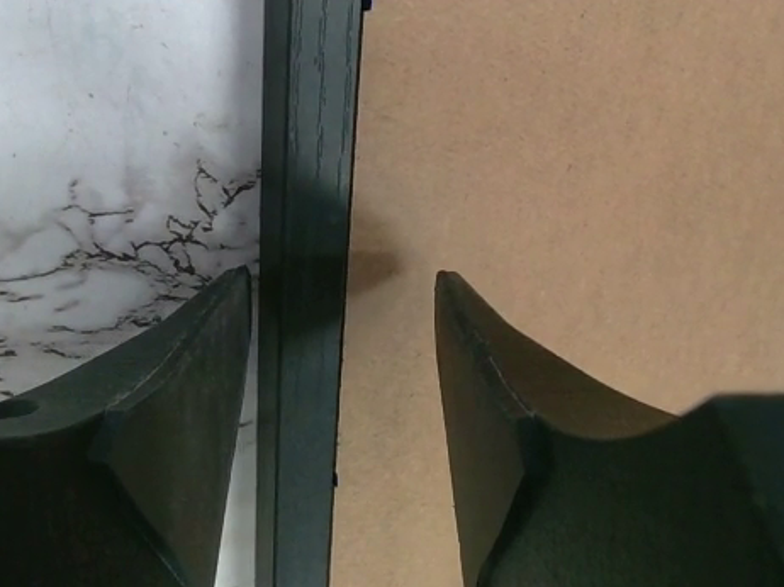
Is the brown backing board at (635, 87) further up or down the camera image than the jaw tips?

up

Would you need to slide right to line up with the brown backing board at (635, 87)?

yep

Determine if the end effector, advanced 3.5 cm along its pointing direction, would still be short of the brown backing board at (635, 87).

yep

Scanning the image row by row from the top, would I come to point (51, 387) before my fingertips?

nope

